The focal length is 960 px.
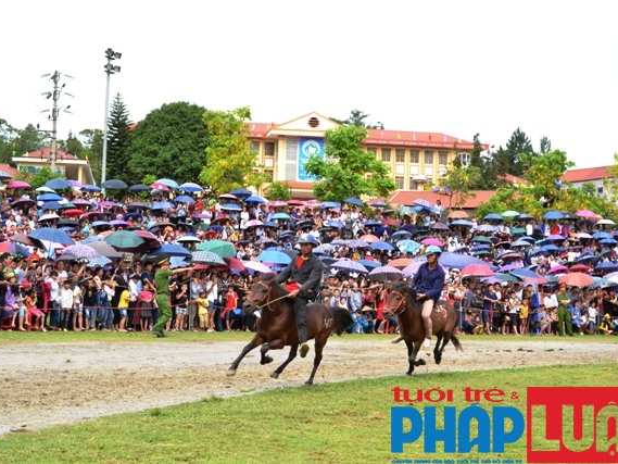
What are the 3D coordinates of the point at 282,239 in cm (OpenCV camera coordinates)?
(-113, 33, 4154)

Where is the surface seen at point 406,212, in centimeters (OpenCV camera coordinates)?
(553, -111, 5409)

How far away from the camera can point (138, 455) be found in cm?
1010

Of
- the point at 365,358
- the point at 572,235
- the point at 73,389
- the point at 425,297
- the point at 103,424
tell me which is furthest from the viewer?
the point at 572,235

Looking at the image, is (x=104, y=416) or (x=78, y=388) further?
(x=78, y=388)

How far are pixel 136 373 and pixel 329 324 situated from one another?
3.72 m

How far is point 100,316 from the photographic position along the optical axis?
2931 cm

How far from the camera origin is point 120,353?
21.6 m

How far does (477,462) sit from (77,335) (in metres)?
18.4

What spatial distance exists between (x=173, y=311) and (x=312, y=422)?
61.9ft

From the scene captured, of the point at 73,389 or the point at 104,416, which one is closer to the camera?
the point at 104,416

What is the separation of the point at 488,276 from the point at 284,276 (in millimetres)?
20810

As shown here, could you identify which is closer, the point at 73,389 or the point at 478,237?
the point at 73,389

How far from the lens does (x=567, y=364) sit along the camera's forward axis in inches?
876

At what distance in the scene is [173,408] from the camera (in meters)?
13.5

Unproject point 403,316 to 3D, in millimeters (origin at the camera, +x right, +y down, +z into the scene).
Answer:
(1819, 1631, 18411)

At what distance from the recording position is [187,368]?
18.8 metres

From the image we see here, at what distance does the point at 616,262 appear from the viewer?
1774 inches

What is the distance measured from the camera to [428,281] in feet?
61.9

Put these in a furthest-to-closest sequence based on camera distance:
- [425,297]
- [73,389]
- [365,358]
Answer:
[365,358] > [425,297] > [73,389]

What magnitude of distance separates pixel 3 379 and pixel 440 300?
8500 mm

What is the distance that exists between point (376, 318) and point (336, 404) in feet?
67.2

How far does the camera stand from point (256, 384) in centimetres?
1680
